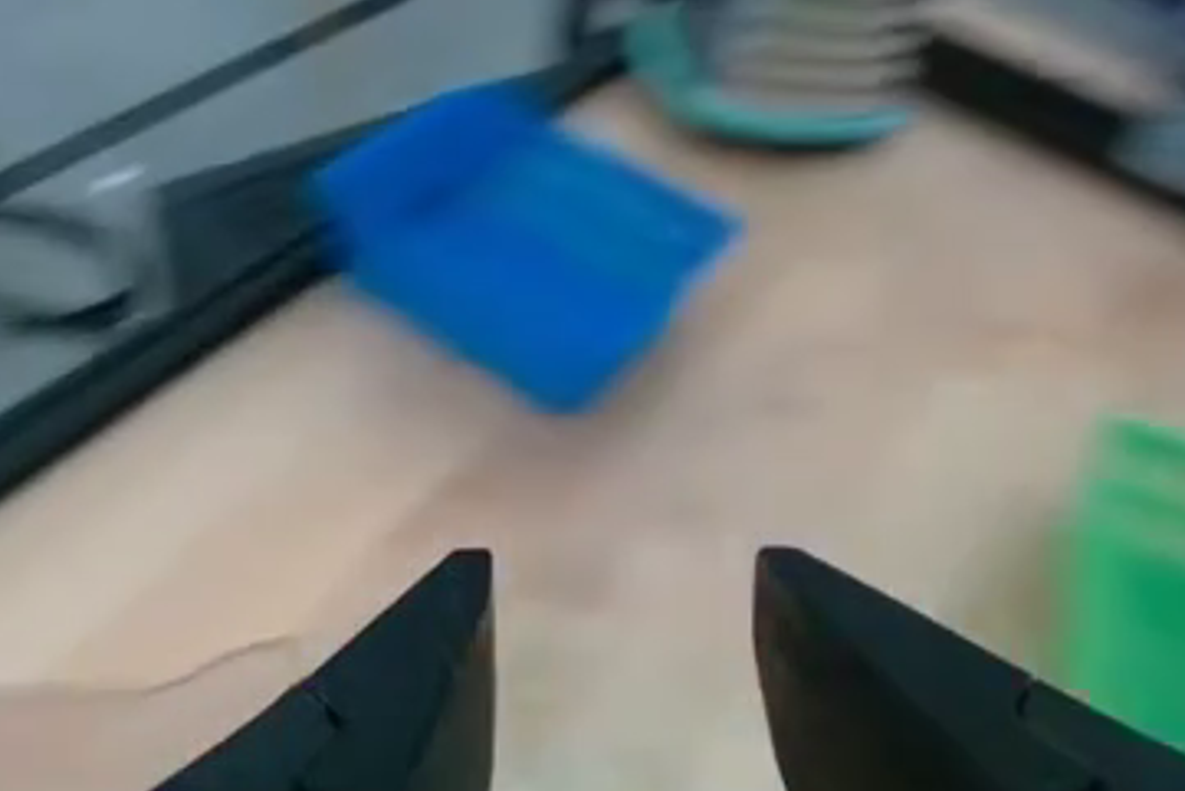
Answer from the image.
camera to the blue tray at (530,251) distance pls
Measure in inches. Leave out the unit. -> 20.4
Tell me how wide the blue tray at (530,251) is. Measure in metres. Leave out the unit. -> 0.157
